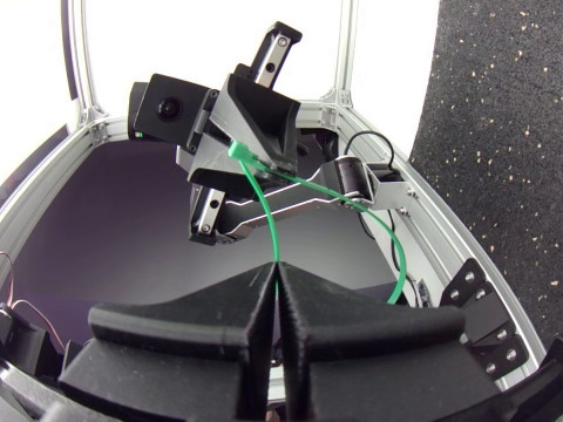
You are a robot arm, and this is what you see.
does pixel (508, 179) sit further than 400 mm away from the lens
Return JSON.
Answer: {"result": false}
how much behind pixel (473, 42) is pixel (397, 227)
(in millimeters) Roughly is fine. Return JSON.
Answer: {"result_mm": 285}
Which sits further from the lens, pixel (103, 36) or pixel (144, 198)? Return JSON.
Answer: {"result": "pixel (144, 198)"}
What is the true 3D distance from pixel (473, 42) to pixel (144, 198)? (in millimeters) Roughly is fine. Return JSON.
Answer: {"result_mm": 918}
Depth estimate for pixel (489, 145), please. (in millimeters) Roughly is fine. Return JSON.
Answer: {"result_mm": 248}
